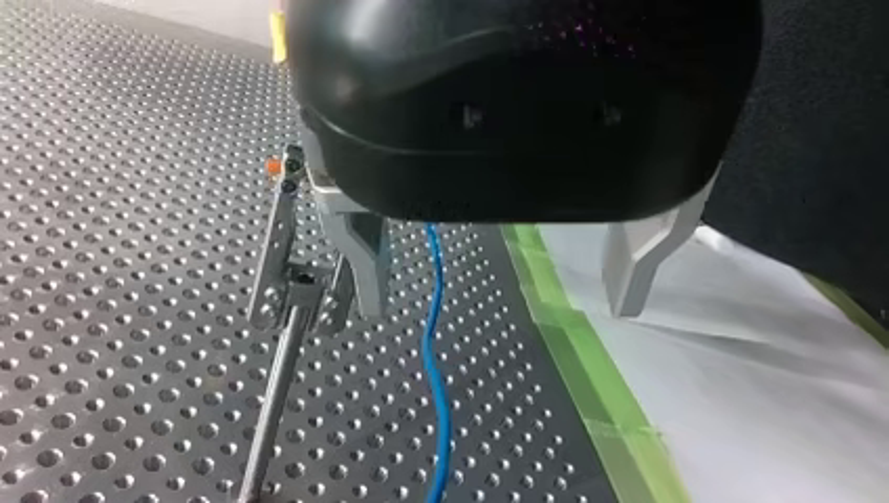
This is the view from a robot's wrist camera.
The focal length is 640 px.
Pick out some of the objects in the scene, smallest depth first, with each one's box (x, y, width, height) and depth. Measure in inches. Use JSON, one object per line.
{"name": "green tape", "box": [503, 226, 187, 277], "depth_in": 15.0}
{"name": "white paper sheet", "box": [541, 226, 348, 277], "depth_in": 19.4}
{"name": "green tape", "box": [805, 275, 84, 73], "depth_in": 28.4}

